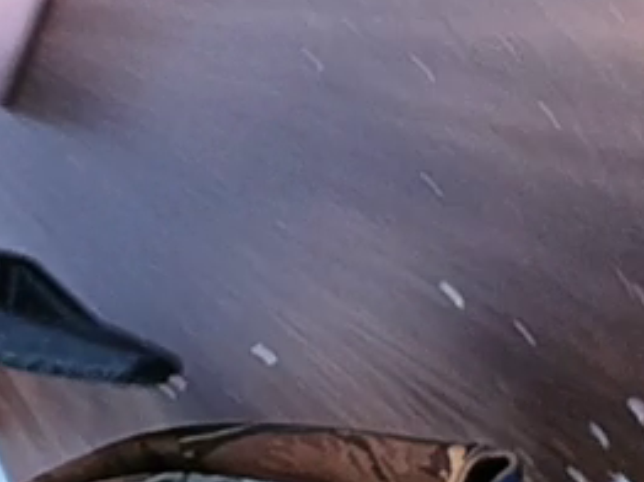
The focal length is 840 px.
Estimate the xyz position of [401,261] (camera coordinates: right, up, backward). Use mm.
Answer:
(20, -5, -205)

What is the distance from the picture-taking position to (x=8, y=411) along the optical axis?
409mm

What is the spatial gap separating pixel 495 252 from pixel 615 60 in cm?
5.0

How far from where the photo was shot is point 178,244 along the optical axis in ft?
0.95

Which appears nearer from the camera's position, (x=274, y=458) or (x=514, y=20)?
(x=274, y=458)

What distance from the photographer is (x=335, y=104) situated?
0.23 m

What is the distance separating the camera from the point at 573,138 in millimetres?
170

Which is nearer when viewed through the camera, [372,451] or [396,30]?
[372,451]

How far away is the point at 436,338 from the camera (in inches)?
7.56

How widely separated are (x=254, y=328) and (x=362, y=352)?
0.05m

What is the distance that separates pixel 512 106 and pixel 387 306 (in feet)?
0.19

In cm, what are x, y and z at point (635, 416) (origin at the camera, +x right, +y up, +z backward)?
(6.0, -3.1, -14.9)

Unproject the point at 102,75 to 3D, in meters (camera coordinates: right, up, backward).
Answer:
(-0.098, 0.077, -0.366)

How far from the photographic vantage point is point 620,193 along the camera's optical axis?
0.522 ft

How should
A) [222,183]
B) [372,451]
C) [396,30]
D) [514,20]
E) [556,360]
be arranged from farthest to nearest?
[222,183], [396,30], [514,20], [556,360], [372,451]

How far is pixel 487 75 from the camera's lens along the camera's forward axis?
19.1cm

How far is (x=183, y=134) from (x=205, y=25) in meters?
0.04

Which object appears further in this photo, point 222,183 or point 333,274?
point 222,183

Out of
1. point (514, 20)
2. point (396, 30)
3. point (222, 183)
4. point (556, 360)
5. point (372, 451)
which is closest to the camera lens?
point (372, 451)

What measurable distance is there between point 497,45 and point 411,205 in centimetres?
4.4

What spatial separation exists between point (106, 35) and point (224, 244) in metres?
0.15

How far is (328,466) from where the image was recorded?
118 millimetres

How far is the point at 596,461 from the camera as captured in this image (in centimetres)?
15.3
